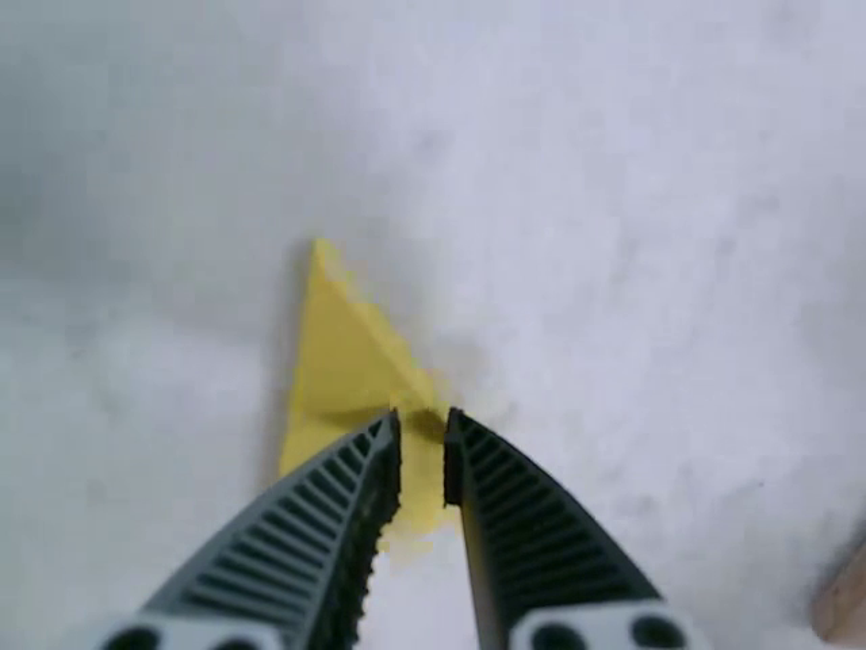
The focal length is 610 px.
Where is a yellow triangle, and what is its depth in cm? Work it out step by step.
Location: (356, 371)
Edge pixels: (294, 377), (440, 399)
Span in pixels = √((440 - 294)² + (399 - 377)²) = 148 px
Actual span ≈ 3.1 cm
Depth = focal length × actual span / span in pixels = 610 × 3.1 / 148 = 12.8 cm
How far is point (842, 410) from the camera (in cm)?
13.9
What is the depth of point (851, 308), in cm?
12.5
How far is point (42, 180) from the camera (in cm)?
10.9
